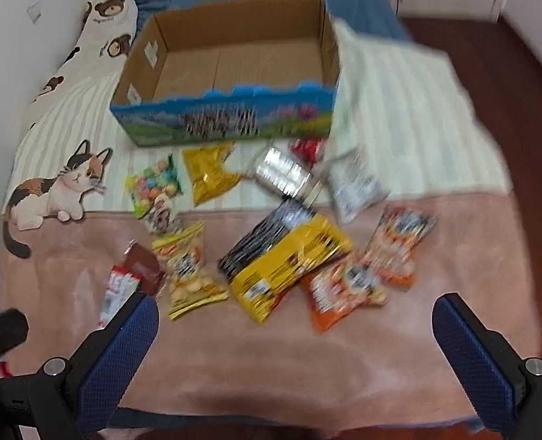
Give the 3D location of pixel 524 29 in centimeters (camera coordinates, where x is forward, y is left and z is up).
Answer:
(145.2, -168.9, 126.1)

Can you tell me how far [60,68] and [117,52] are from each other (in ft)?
0.918

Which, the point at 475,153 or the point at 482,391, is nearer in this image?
the point at 482,391

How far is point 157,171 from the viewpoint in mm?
519

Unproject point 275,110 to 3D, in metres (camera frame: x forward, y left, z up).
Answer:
(0.458, -0.005, 0.157)

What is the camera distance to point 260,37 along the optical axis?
585 millimetres

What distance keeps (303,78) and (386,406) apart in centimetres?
53.5

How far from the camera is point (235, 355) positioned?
418mm

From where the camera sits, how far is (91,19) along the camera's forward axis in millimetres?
1252

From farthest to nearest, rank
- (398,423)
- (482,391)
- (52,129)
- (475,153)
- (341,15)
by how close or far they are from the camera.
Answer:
(341,15) > (52,129) > (475,153) > (398,423) > (482,391)

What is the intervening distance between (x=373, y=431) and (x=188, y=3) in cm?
206.6

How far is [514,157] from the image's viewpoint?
1220 millimetres

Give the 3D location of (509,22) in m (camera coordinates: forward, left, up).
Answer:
(1.572, -1.677, 1.388)

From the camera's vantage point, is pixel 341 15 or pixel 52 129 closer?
pixel 52 129

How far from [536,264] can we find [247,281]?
1245mm

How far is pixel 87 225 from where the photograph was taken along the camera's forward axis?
20.00 inches

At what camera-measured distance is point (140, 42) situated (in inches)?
19.02

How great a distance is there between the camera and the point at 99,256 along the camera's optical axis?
49.1cm

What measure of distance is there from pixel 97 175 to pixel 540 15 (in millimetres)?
2399

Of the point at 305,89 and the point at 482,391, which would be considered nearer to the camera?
the point at 482,391

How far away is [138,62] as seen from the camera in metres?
0.488

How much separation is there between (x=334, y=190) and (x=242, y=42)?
37.1cm

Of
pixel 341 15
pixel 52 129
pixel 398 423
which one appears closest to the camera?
pixel 398 423
